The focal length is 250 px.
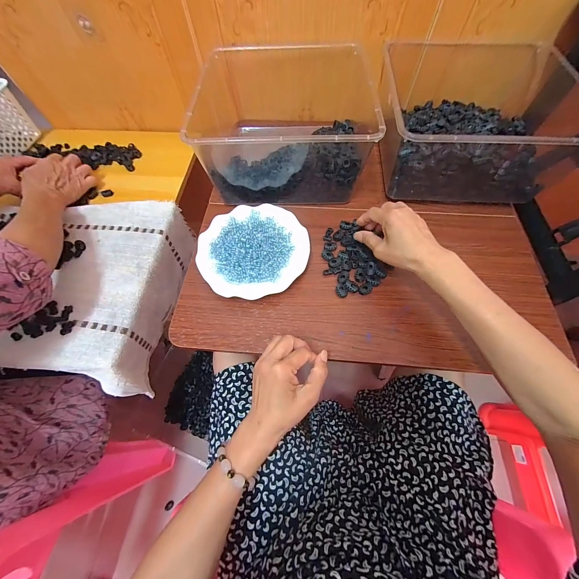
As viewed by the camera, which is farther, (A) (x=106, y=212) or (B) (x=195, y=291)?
(A) (x=106, y=212)

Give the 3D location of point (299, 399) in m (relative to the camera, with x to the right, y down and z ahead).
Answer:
(0.012, 0.127, 0.292)

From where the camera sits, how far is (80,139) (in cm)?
62.4

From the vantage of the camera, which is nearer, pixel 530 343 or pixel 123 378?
pixel 530 343

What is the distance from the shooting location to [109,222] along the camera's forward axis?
0.513 metres

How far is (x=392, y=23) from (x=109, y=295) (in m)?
0.700

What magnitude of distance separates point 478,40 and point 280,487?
0.856m

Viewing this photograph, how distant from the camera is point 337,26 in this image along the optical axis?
1.517ft

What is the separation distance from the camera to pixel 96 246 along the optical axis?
0.488 metres

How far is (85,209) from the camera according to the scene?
51.8cm

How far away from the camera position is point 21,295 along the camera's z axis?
33.0 cm

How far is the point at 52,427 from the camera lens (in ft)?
1.423

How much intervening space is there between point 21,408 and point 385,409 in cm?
64.5

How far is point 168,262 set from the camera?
52.8cm

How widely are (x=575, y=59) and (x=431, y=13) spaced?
0.827 feet

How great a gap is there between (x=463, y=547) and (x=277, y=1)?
0.899 meters

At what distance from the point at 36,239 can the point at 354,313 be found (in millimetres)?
505

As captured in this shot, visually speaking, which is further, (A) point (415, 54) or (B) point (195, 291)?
(A) point (415, 54)

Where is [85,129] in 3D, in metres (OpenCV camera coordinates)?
(-0.530, -0.416, 0.653)

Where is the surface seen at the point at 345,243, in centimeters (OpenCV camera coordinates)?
(9.7, -8.0, 43.6)

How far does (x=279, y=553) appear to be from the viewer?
33.6 centimetres

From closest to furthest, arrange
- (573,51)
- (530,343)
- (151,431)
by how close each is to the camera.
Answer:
(530,343) < (573,51) < (151,431)

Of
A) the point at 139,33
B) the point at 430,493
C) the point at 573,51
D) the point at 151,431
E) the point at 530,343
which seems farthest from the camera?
the point at 151,431
